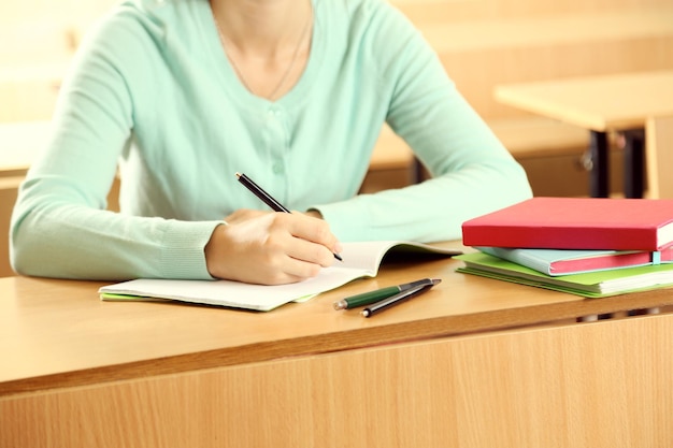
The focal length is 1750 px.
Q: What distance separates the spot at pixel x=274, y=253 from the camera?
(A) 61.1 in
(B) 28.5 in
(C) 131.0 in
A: A
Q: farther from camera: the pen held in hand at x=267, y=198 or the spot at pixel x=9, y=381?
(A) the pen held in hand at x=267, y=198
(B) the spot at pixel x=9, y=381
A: A
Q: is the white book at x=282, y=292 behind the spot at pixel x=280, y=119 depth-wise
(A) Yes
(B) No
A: B
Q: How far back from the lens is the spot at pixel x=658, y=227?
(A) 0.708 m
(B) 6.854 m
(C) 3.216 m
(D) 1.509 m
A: D
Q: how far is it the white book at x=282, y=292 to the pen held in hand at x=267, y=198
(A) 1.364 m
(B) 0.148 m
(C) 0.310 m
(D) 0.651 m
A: B
